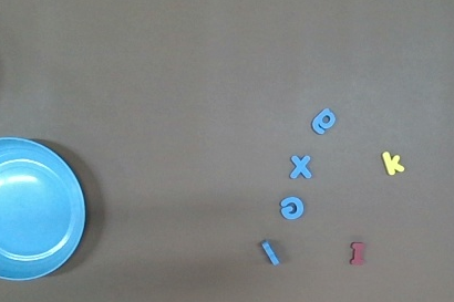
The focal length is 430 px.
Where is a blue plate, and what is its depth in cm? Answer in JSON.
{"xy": [12, 205], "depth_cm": 60.3}
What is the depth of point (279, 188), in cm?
60.3
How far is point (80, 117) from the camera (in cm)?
59.6
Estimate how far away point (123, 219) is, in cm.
61.1
